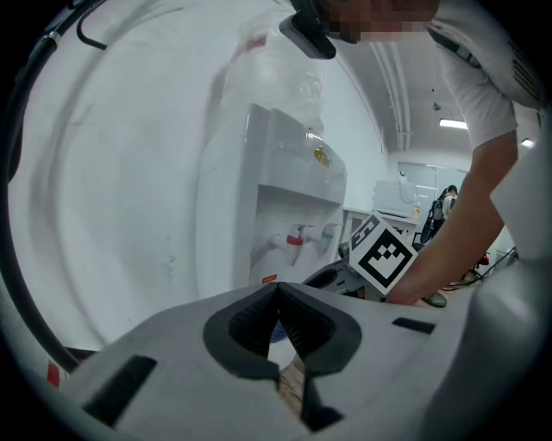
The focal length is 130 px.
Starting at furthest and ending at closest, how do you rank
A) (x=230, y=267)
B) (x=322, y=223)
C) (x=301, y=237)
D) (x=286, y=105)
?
(x=322, y=223), (x=286, y=105), (x=301, y=237), (x=230, y=267)

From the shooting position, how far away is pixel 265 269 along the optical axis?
0.725ft

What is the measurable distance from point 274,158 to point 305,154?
61 millimetres

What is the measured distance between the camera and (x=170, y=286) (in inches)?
12.97

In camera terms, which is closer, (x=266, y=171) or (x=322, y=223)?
(x=266, y=171)

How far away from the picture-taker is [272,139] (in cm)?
14.1

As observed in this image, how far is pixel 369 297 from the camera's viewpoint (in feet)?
0.445

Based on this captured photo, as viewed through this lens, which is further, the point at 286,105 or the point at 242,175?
the point at 286,105

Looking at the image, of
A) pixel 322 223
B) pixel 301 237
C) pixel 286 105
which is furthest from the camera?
pixel 322 223

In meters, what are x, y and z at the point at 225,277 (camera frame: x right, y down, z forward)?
(-0.069, 0.080, 0.164)

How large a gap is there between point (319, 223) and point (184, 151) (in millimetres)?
409

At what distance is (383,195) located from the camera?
815 millimetres

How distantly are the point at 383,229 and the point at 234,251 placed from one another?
179 millimetres

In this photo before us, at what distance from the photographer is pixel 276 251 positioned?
9.03 inches

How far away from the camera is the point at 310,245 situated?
1.001 feet

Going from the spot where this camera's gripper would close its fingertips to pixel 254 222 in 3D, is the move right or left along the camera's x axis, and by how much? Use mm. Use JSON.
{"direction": "left", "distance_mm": 34}

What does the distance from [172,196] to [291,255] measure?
34.6cm

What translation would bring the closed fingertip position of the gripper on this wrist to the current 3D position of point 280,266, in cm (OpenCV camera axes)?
(0.1, 3.9, 13.6)

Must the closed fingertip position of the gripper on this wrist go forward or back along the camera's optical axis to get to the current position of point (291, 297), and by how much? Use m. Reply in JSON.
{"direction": "back", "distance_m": 0.030}

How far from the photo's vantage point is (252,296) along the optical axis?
0.253 feet

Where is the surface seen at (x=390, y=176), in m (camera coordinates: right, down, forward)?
(3.066, -1.171, 2.744)

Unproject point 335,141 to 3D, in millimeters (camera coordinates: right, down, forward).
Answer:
(427, -566, 815)

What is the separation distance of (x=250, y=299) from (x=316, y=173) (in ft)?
0.663

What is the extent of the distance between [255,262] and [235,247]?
2.77 inches

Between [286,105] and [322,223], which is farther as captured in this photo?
[322,223]

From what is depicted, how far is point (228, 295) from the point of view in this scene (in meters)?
0.077

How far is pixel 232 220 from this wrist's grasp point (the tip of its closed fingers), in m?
0.084
